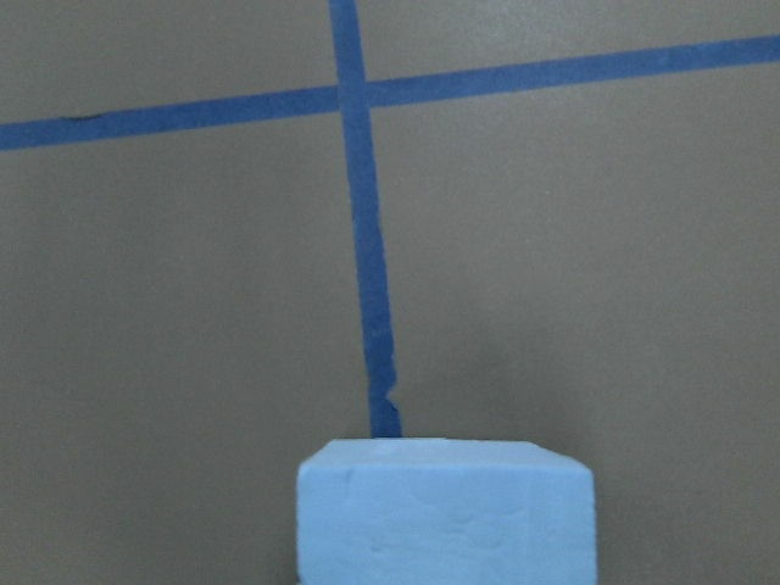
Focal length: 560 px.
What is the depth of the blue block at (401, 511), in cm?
11.7
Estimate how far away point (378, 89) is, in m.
0.199
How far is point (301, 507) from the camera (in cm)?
12.1
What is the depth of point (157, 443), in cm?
18.2
